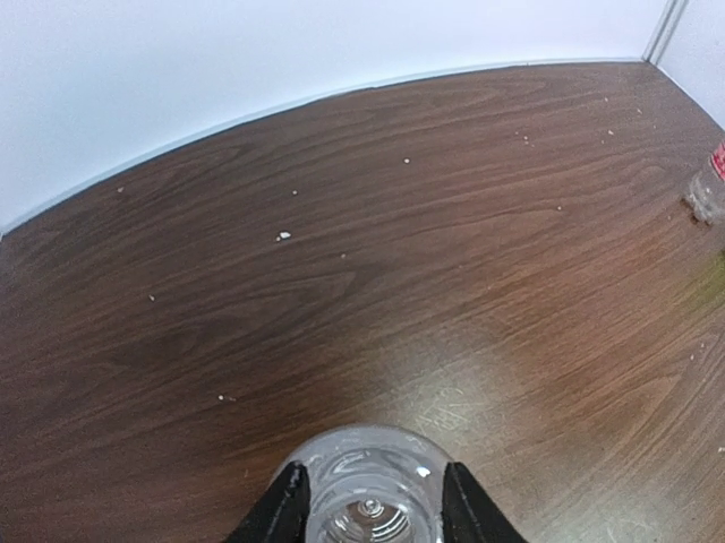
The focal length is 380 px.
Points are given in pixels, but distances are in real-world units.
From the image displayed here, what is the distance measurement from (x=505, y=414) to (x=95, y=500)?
0.315m

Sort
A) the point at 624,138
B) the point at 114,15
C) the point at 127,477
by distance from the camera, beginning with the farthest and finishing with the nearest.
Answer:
1. the point at 624,138
2. the point at 114,15
3. the point at 127,477

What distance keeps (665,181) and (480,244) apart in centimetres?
28.4

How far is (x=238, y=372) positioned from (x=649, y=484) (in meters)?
0.325

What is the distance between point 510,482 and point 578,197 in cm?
27.3

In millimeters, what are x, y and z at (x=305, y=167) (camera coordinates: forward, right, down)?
(351, -64, -111)

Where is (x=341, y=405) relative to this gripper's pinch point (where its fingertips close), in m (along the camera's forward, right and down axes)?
(0.155, -0.022, 0.030)

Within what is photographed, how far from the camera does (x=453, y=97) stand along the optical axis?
16.07 inches

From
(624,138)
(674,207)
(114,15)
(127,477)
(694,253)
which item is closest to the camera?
(127,477)

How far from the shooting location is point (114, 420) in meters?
0.237

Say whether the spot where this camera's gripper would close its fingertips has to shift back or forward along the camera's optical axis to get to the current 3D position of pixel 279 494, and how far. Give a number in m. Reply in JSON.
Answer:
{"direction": "back", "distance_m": 0.020}

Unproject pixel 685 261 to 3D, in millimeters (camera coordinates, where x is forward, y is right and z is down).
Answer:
(303, 326, -22)

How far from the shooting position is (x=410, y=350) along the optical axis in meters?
0.267

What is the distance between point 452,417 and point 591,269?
0.181 metres

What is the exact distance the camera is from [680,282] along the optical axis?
292mm

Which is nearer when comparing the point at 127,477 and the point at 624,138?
the point at 127,477

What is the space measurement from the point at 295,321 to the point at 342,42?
32.1 centimetres

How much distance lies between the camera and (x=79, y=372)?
0.830ft

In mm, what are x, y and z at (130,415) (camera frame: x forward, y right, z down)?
(239, -184, 101)

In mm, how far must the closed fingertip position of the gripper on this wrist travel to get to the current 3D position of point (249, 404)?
180

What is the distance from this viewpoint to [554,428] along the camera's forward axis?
0.237 metres

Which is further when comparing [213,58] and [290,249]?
[213,58]

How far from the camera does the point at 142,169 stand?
36.1cm

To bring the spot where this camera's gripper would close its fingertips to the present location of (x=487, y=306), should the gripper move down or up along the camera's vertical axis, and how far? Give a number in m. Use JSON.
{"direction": "up", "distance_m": 0.036}

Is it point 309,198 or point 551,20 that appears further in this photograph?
point 551,20

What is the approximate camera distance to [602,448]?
227mm

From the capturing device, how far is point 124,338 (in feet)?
0.881
